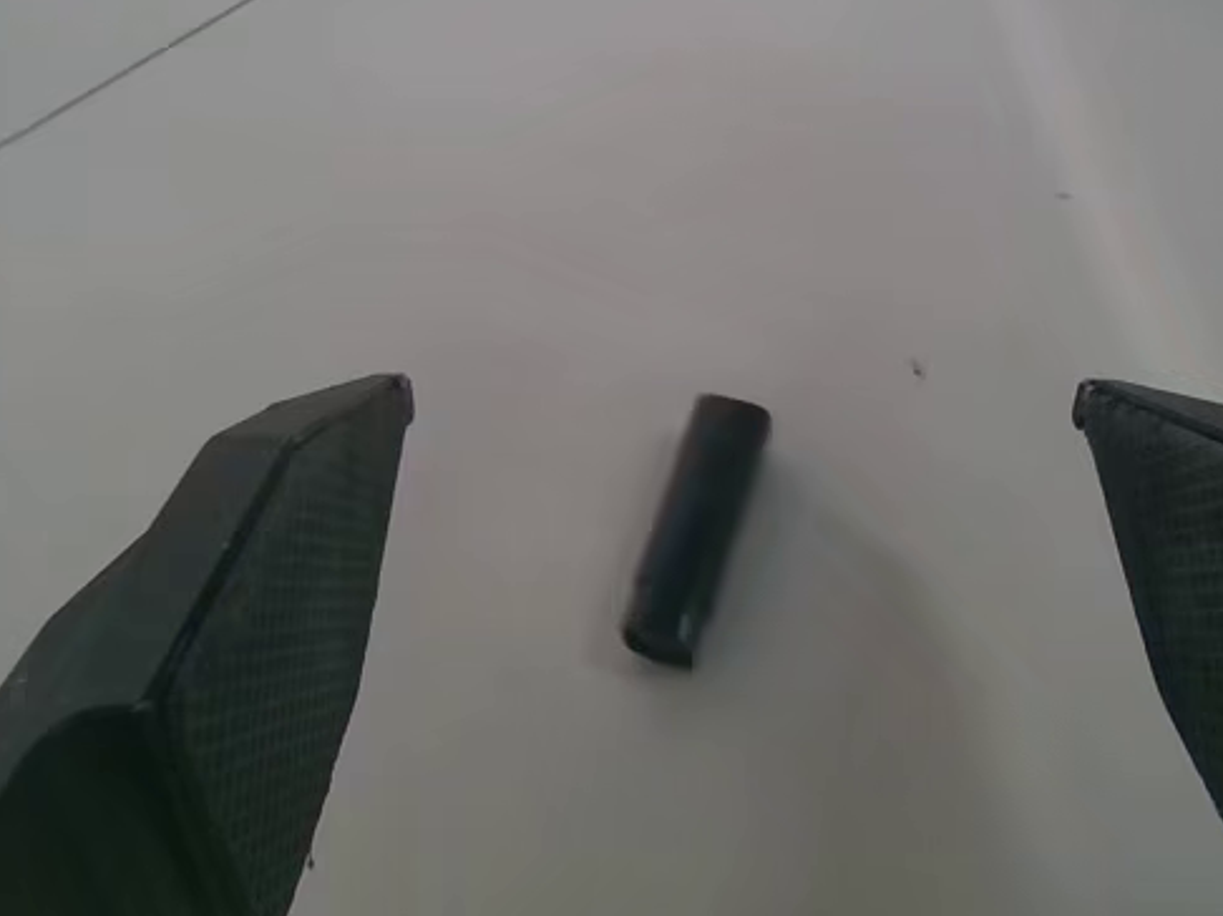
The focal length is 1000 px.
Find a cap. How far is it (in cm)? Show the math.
Position in the image: (695, 524)
Opposite edges: (650, 661), (737, 401)
Span in pixels = √((737 − 650)² + (661 − 401)²) = 274 px
Physical span ≈ 3.3 cm
Distance = focal length × physical span / span in pixels = 1000 × 3.3 / 274 = 12.0 cm
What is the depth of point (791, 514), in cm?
12.4
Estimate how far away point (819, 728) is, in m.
0.107
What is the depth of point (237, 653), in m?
0.063
